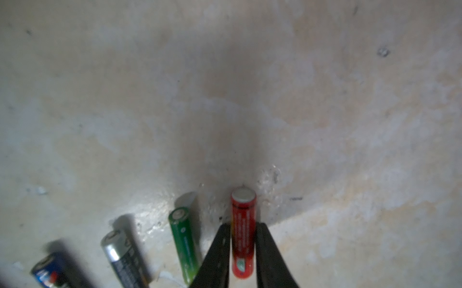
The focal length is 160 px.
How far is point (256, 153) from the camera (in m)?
0.084
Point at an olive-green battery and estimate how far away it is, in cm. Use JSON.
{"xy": [178, 217], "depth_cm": 7.9}
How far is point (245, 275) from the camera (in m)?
0.092
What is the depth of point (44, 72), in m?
0.062
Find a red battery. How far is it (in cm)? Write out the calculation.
Pixel: (242, 195)
Edges: (231, 232), (254, 232)
Size in pixels = 254 - 231 = 23 px
Actual size ≈ 1.2 cm
Depth = focal length · actual size / size in pixels = 160 · 1.2 / 23 = 8.3 cm
